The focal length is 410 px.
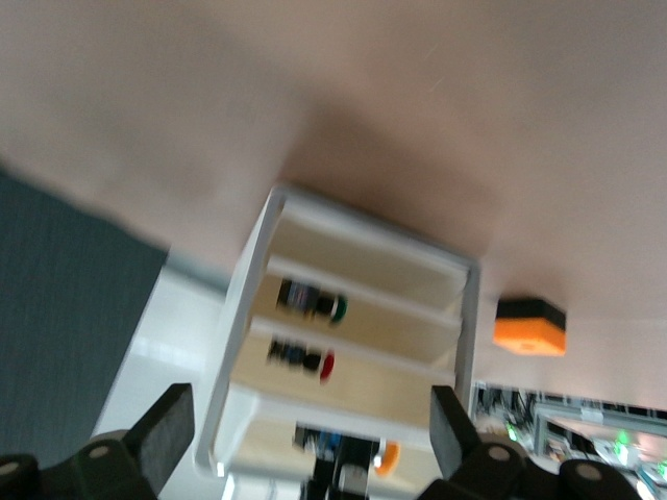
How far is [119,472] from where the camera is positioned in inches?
3.86

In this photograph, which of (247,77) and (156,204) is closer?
(247,77)

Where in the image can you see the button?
[387, 458]

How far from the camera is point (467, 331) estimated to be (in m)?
0.489

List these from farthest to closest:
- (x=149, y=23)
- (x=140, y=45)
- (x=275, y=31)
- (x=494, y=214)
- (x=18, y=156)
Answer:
(x=18, y=156), (x=494, y=214), (x=140, y=45), (x=149, y=23), (x=275, y=31)

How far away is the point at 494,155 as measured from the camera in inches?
12.81

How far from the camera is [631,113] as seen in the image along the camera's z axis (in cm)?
25.5

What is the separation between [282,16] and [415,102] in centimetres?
10.8

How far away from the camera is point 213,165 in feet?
1.515

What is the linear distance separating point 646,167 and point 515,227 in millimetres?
137

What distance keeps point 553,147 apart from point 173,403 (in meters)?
0.301

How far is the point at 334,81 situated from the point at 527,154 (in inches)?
6.31

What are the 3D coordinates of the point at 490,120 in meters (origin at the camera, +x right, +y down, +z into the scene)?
(0.111, -0.097, 0.291)

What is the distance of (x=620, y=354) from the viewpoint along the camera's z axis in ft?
2.406

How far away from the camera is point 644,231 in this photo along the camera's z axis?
368 millimetres

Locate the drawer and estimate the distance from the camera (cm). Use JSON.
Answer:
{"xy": [262, 458], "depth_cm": 38.0}

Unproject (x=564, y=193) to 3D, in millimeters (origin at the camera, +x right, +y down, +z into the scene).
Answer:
(196, -53, 346)

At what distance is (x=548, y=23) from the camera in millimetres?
216

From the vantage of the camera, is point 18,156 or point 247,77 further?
point 18,156
